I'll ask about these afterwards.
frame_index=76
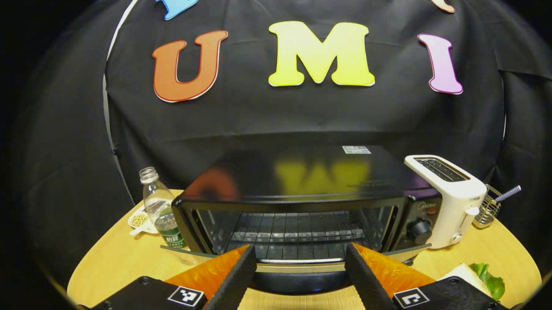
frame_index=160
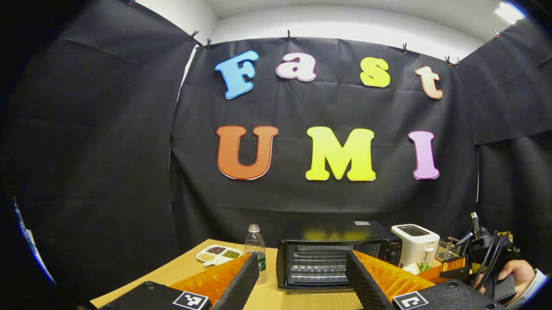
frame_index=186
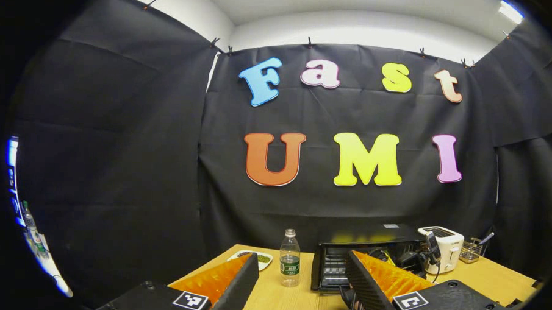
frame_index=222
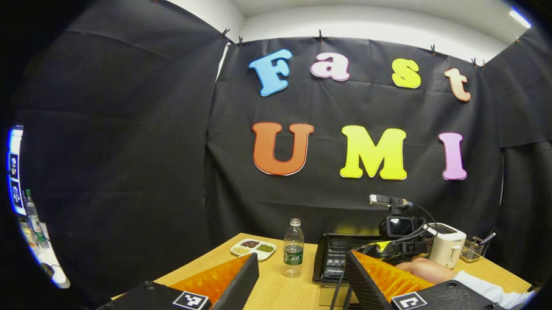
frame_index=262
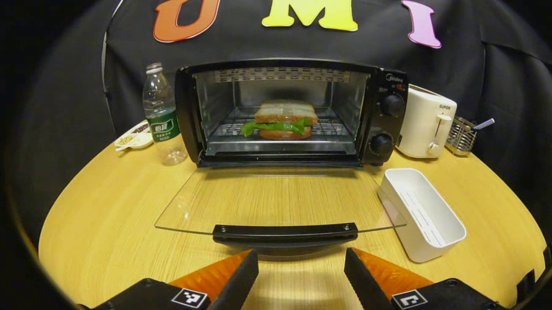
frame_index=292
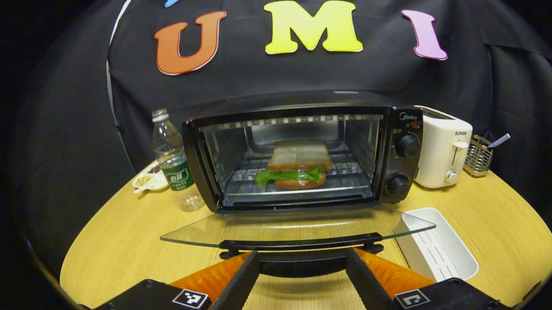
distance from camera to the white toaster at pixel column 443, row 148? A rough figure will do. Estimated at 268 millimetres.
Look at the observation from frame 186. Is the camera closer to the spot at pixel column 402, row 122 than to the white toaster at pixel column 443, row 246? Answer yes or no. no
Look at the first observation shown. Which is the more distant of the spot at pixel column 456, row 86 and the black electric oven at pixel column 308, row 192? the spot at pixel column 456, row 86
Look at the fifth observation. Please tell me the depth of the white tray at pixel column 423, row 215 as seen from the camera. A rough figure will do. I'd estimate 207 millimetres.
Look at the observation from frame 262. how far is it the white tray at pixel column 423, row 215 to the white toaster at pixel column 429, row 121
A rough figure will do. Around 221 millimetres.
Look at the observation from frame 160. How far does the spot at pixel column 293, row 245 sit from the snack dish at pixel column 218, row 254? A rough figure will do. They're about 377 millimetres apart.
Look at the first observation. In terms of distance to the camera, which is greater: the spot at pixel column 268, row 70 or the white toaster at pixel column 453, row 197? The spot at pixel column 268, row 70 is the more distant one.
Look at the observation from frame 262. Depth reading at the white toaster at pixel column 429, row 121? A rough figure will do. I'd estimate 295 millimetres.
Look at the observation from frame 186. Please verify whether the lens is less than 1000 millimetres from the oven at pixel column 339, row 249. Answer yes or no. yes
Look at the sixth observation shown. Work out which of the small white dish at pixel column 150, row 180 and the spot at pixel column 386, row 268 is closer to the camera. The spot at pixel column 386, row 268, it seems.
